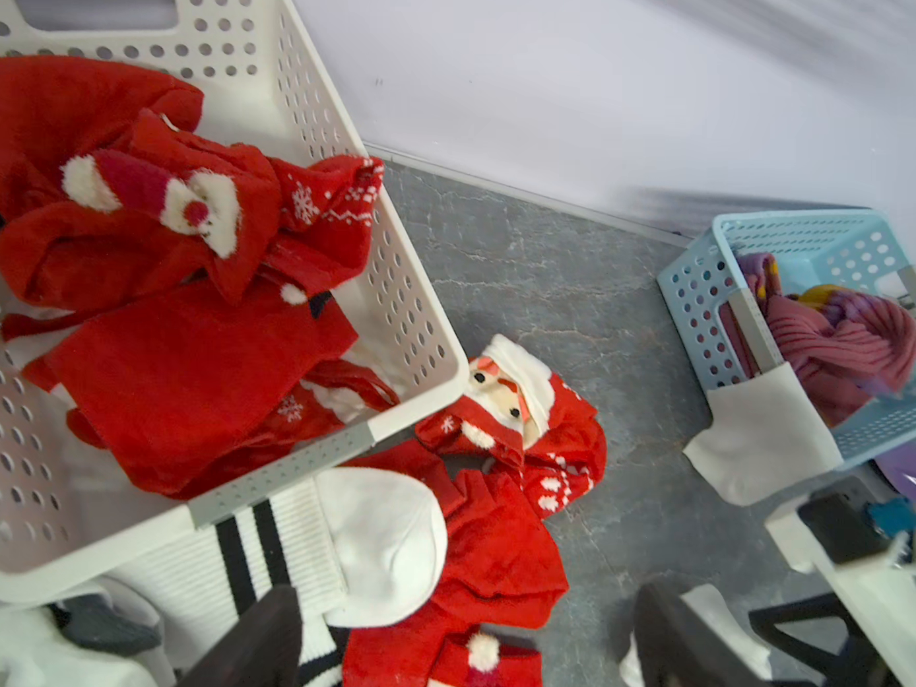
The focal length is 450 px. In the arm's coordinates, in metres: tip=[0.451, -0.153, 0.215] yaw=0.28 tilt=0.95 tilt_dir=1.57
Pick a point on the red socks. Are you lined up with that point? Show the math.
Red socks: at (498, 546)
Where the gripper would land, going straight down: (344, 591)
Error right in the image ≈ 0.089 m
Error up in the image ≈ 0.022 m
Image right, in the arm's axes = (cos(yaw), sin(yaw)) = (cos(0.28), sin(0.28)) = (0.961, 0.276)
Image up, in the arm's axes = (-sin(yaw), cos(yaw)) = (-0.276, 0.961)
Move = error right * image right + error up * image up = 0.089 * (0.961, 0.276) + 0.022 * (-0.276, 0.961) = (0.079, 0.046) m
Goal = tip + move = (0.451, -0.153) + (0.079, 0.046) = (0.530, -0.107) m
Length of the move = sqrt(0.079^2 + 0.046^2) = 0.091 m
Lined up (within 0.02 m)? 0.091 >= 0.02, so no
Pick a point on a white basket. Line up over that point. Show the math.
White basket: at (411, 313)
Where the gripper would land, going straight down: (344, 591)
Error right in the image ≈ 0.021 m
Error up in the image ≈ 0.144 m
Image right, in the arm's axes = (cos(yaw), sin(yaw)) = (cos(0.28), sin(0.28)) = (0.961, 0.276)
Image up, in the arm's axes = (-sin(yaw), cos(yaw)) = (-0.276, 0.961)
Move = error right * image right + error up * image up = 0.021 * (0.961, 0.276) + 0.144 * (-0.276, 0.961) = (-0.020, 0.144) m
Goal = tip + move = (0.451, -0.153) + (-0.020, 0.144) = (0.431, -0.009) m
Length of the move = sqrt((-0.020)^2 + 0.144^2) = 0.145 m
Already lined up (within 0.02 m)? 0.145 >= 0.02, so no
